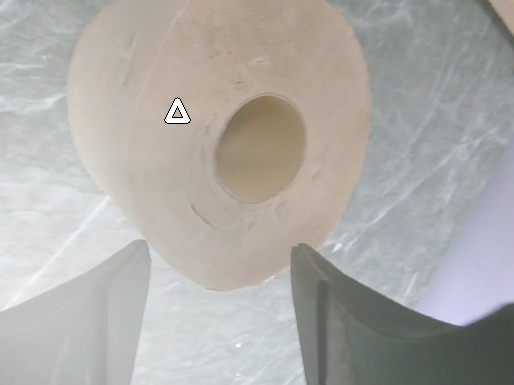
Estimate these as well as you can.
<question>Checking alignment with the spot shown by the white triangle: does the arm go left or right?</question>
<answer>left</answer>
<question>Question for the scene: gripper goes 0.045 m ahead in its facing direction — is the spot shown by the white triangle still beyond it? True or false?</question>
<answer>false</answer>
